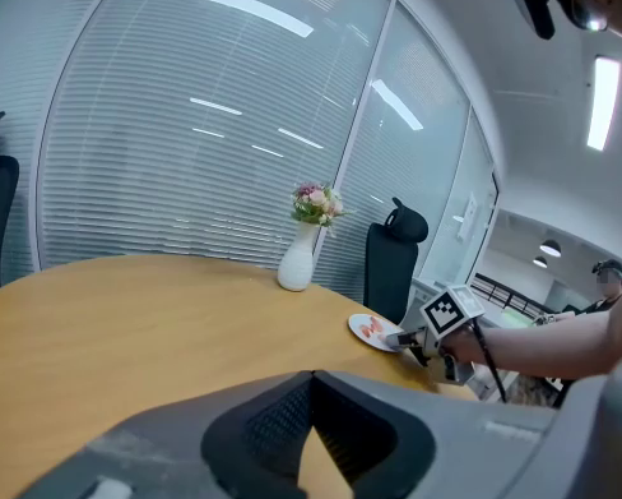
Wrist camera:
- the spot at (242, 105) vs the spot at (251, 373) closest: The spot at (251, 373)
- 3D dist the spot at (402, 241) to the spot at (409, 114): 73.3cm
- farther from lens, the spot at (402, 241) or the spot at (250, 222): The spot at (402, 241)
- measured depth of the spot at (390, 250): 86.4cm
